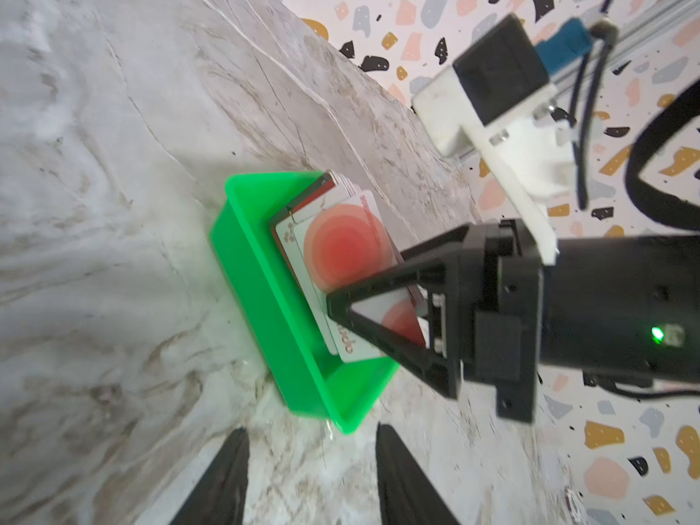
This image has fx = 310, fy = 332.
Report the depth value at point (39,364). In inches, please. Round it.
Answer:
Roughly 4 inches.
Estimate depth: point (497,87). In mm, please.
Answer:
132 millimeters.
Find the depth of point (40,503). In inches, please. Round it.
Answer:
I'd say 4 inches.
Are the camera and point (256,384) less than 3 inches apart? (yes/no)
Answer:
no
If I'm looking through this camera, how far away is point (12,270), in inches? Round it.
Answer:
Roughly 4 inches from the viewpoint.
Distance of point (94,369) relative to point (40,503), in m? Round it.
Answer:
approx 0.04 meters
